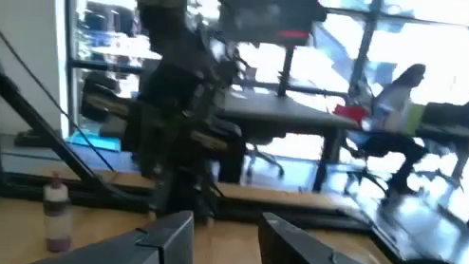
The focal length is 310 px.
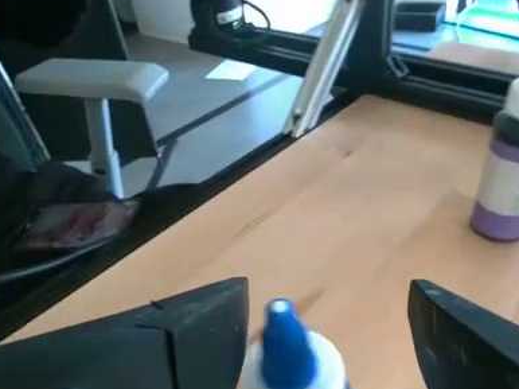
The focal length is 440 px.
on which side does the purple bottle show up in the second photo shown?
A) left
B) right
B)
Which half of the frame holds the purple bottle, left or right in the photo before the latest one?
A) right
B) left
B)
